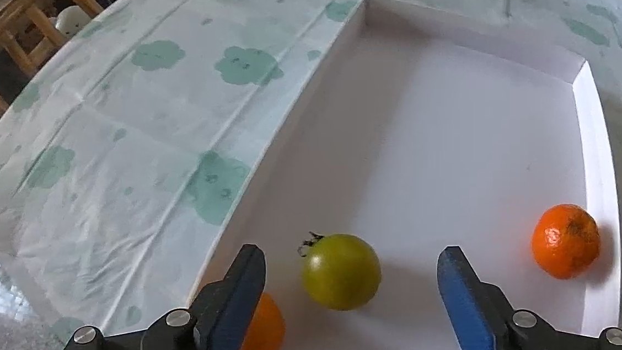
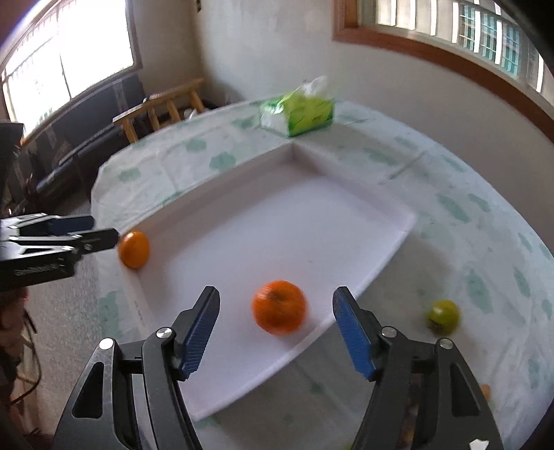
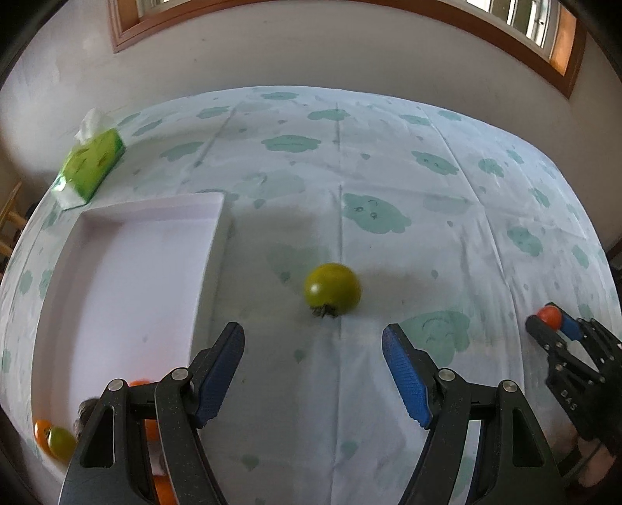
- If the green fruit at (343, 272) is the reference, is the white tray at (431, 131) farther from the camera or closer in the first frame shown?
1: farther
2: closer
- 1
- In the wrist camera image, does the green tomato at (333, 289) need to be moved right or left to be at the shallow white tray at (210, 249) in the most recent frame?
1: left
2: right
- 1
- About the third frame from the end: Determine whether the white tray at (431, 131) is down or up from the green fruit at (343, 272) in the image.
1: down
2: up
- 2
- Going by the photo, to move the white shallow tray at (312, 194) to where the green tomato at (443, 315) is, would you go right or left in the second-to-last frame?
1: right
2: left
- 1
